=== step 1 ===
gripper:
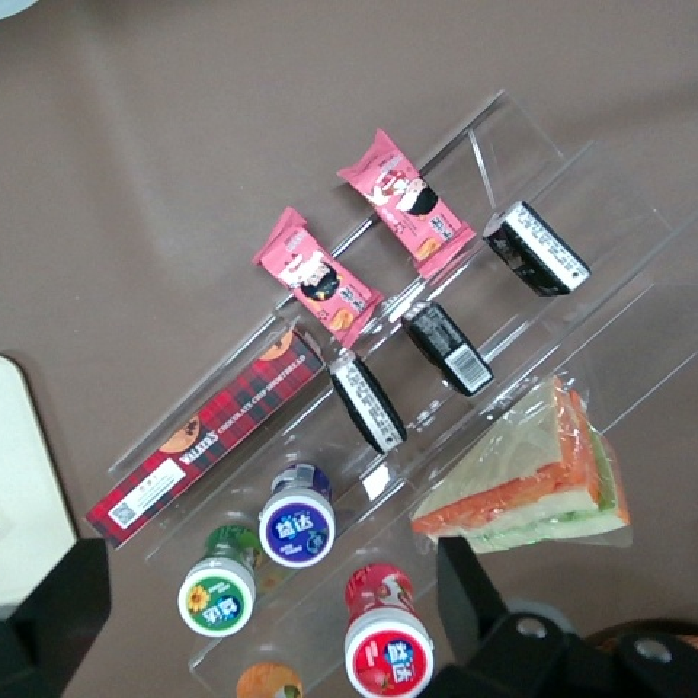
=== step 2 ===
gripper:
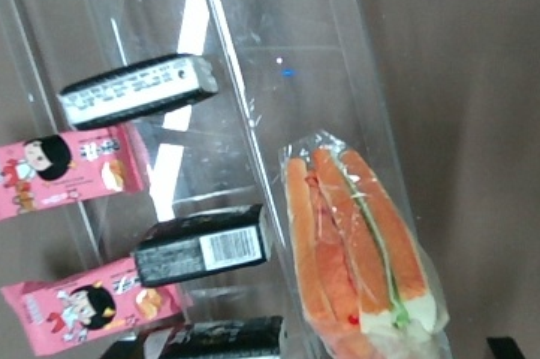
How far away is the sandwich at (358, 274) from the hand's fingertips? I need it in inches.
3.1
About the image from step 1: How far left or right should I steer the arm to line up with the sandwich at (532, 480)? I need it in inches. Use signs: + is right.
5.4
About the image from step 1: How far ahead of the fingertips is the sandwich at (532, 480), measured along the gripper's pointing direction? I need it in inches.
6.6
